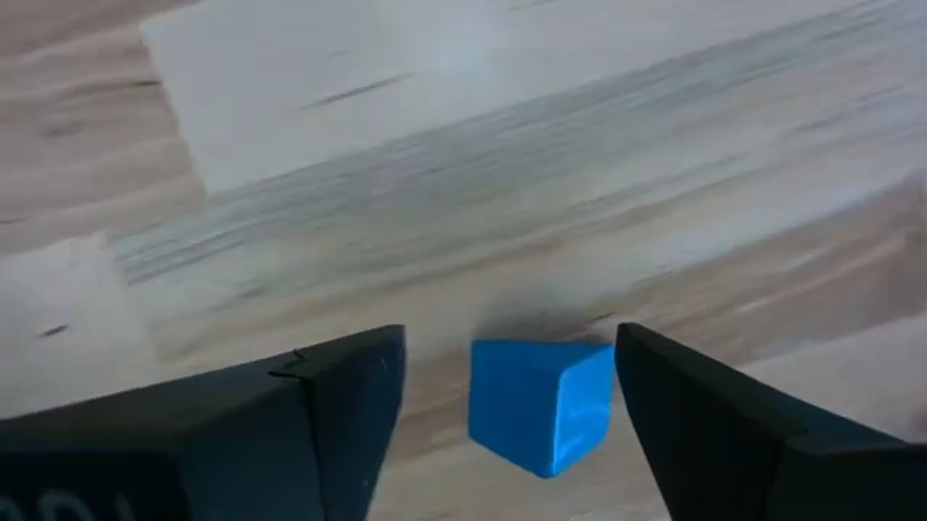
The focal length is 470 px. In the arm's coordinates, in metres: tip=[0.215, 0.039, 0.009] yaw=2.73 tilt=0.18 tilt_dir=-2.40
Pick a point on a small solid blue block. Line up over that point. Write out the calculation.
Small solid blue block: at (539, 381)
Spot straight below the gripper: (499, 319)
Error right in the image ≈ 0.008 m
Error up in the image ≈ -0.011 m
Image right, in the arm's axes = (cos(yaw), sin(yaw)) = (cos(2.73), sin(2.73)) = (-0.916, 0.400)
Image up, in the arm's axes = (-sin(yaw), cos(yaw)) = (-0.400, -0.916)
Move = error right × image right + error up × image up = 0.008 × (-0.916, 0.400) + (-0.011) × (-0.400, -0.916) = (-0.003, 0.013) m
Target = tip + move = (0.215, 0.039) + (-0.003, 0.013) = (0.212, 0.052) m
Length of the move = √((-0.003)² + 0.013²) = 0.013 m
Lined up already (within 0.02 m)? 0.013 < 0.02, so yes
